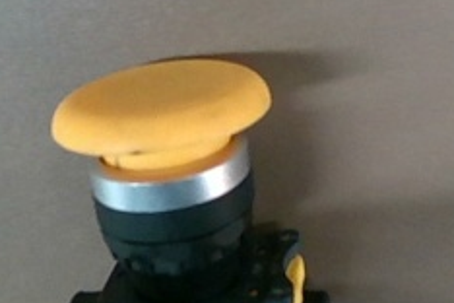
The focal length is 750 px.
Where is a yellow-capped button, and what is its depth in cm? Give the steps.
Pixel: (158, 117)
Edges: (59, 143), (267, 91)
Apparent size = √((267 - 59)² + (143 - 91)²) = 214 px
Actual size ≈ 3.8 cm
Depth = focal length · actual size / apparent size = 750 · 3.8 / 214 = 13.3 cm
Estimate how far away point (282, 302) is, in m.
0.133
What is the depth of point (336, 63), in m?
0.148
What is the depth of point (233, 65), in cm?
14.6
